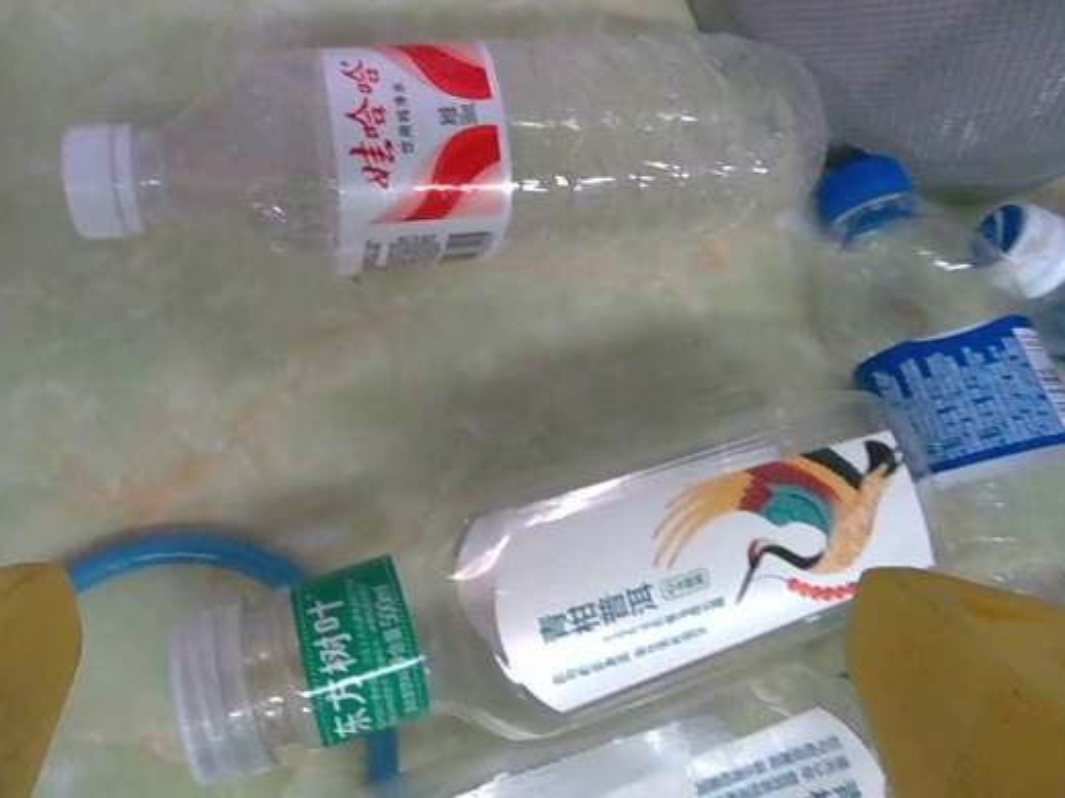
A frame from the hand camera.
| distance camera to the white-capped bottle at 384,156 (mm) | 215 |
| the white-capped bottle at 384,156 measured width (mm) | 61 |
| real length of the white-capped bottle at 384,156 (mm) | 226 |
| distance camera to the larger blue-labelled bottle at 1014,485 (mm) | 235 |
